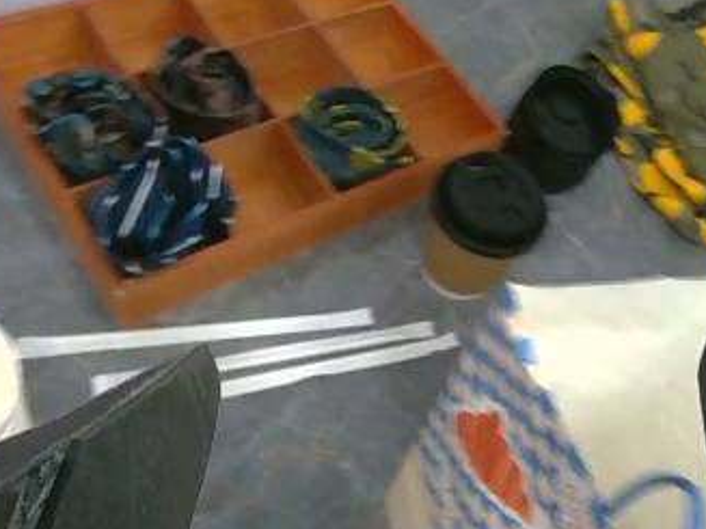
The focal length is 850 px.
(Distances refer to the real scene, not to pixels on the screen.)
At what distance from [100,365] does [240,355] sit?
3.61 inches

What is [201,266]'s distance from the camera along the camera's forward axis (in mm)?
601

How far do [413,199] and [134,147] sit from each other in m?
0.228

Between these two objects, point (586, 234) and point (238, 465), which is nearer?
point (238, 465)

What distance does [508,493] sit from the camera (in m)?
0.367

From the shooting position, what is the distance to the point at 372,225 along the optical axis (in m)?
0.694

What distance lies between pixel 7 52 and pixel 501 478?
1.760 ft

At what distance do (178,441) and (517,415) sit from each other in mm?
238

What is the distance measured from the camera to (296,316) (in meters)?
0.635

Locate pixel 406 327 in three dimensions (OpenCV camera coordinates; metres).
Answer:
(0.042, 0.048, 0.646)

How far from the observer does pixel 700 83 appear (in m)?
0.810

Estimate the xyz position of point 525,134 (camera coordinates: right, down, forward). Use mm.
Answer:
(145, -109, 700)

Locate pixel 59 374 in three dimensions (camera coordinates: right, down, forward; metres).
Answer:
(-0.190, 0.072, 0.582)

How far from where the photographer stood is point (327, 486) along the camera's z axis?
57.0 cm

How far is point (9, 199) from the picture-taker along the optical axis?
0.649 m

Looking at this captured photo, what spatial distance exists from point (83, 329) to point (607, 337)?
0.390 metres

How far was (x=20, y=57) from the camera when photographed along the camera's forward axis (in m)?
0.706

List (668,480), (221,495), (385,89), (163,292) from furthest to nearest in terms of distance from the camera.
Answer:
1. (385,89)
2. (163,292)
3. (221,495)
4. (668,480)

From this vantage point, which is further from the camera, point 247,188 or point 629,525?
point 247,188

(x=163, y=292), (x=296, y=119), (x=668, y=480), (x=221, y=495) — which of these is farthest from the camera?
(x=296, y=119)

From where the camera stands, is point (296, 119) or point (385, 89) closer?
point (296, 119)

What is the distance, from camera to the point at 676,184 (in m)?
0.758

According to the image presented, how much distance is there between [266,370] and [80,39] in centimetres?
32.7
